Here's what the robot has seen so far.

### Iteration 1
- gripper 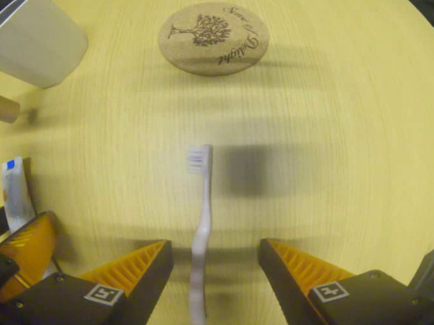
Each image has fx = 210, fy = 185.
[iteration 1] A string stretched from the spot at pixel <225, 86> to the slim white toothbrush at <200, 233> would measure 12.6 cm.

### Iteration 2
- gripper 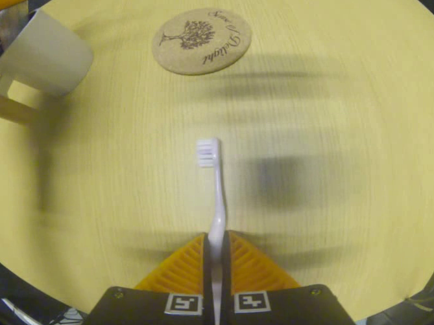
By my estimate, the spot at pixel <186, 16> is 16.3 cm from the camera.
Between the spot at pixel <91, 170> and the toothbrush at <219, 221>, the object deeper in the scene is the spot at pixel <91, 170>.
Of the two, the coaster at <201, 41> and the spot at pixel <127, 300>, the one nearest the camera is the spot at pixel <127, 300>.

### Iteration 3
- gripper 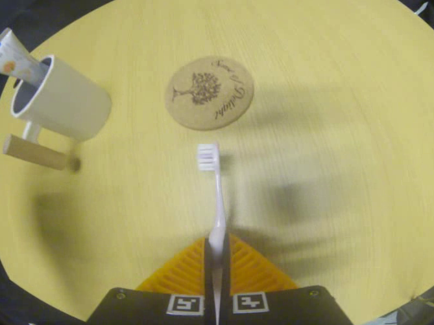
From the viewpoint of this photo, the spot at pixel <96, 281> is 19.0 cm away.
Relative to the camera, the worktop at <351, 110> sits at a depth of 16.9 cm.
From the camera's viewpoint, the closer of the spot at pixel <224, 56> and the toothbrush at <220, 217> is the toothbrush at <220, 217>.
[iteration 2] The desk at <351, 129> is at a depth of 13.8 cm.
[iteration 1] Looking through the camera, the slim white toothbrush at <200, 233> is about 14.5 cm away.
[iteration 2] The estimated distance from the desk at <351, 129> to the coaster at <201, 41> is 15.4 cm.
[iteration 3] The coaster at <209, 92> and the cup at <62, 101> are 14.8 cm apart.
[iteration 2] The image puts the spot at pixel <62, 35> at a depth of 12.0 cm.
